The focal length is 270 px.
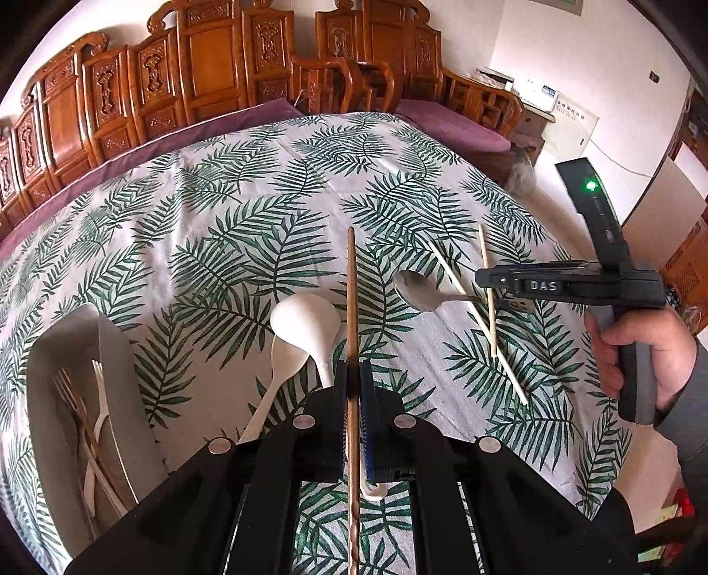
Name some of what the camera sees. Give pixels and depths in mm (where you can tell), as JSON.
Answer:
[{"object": "metal spoon", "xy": [416, 292], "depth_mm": 234}, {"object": "palm-leaf cloth", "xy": [266, 199], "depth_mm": 308}, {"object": "grey tray", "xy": [49, 398]}, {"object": "long brown chopstick", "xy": [351, 288]}]

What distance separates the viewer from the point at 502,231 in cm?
32.5

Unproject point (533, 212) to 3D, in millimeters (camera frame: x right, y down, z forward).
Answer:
(1076, -532, 1305)

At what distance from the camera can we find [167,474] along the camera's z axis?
5.24 inches

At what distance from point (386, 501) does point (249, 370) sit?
0.14 m

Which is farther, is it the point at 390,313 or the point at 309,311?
the point at 390,313

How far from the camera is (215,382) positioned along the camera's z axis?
0.18 m

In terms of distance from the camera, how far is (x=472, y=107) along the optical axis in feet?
3.22

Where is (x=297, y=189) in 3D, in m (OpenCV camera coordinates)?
(-0.072, -0.144, 0.325)

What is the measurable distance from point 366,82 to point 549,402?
917 millimetres

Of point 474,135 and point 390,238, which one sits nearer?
point 390,238

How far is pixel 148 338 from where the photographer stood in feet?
0.63

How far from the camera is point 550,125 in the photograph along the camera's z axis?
103.4 centimetres

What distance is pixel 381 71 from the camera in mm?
570

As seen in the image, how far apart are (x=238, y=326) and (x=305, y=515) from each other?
155mm

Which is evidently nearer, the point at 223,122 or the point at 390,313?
the point at 390,313

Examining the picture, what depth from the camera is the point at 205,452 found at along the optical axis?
61 mm

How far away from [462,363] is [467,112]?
4.440 feet
